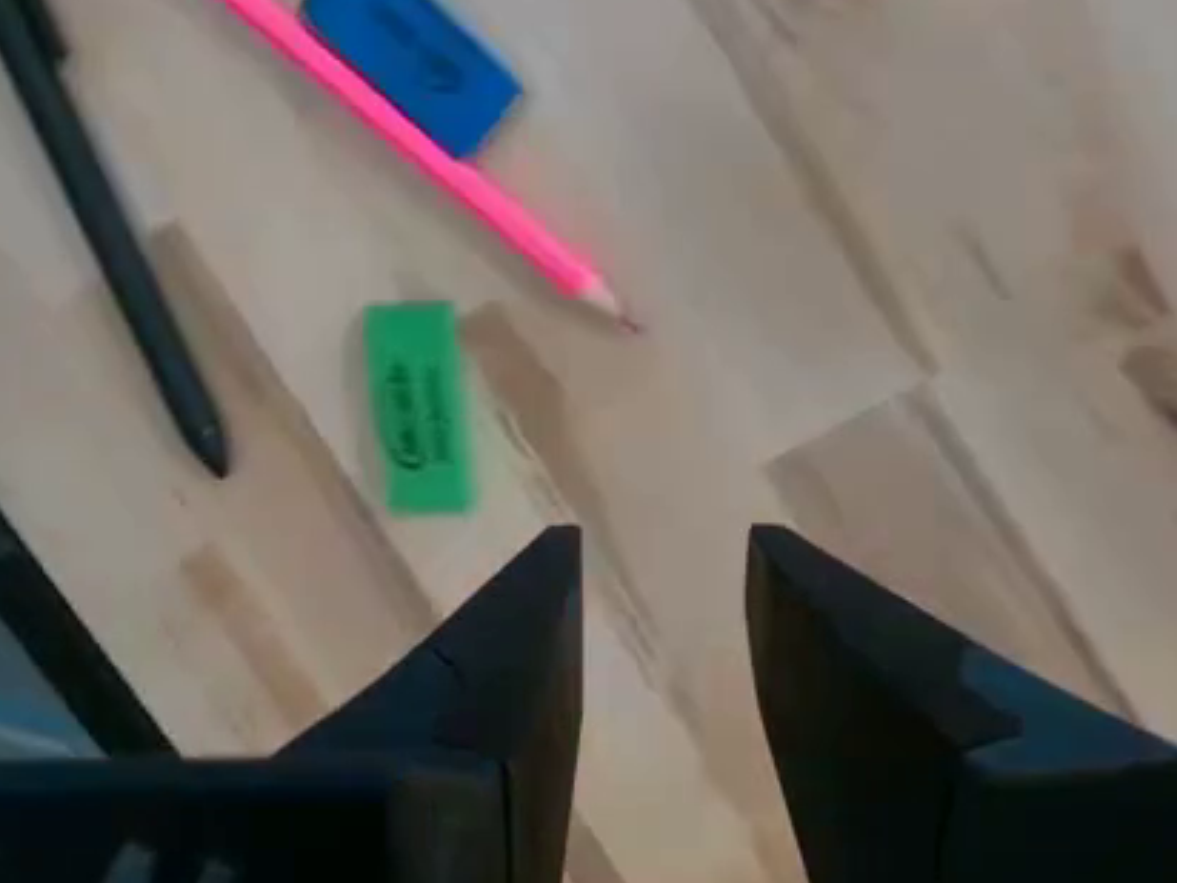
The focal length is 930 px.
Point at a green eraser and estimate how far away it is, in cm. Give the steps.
Pixel: (415, 404)
Endpoints: (406, 300), (432, 512)
Apparent size = sqrt((432 - 406)^2 + (512 - 300)^2) = 214 px
Actual size ≈ 5.1 cm
Distance from the camera = focal length * actual size / apparent size = 930 * 5.1 / 214 = 22.2 cm
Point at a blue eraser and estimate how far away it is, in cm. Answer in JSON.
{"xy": [415, 38], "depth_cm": 19.3}
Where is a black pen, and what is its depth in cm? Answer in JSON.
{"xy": [84, 161], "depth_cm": 21.3}
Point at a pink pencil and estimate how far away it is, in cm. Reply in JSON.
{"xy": [355, 98], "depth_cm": 19.7}
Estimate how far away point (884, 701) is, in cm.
6.8
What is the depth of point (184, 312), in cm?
22.3
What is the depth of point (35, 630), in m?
0.255
